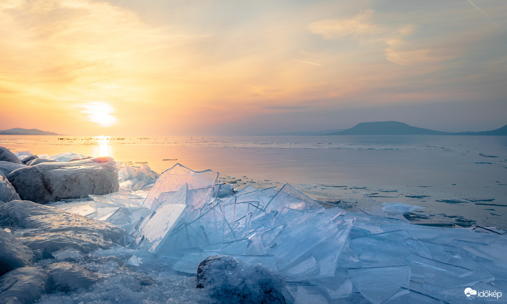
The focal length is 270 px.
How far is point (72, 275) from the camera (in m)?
1.598
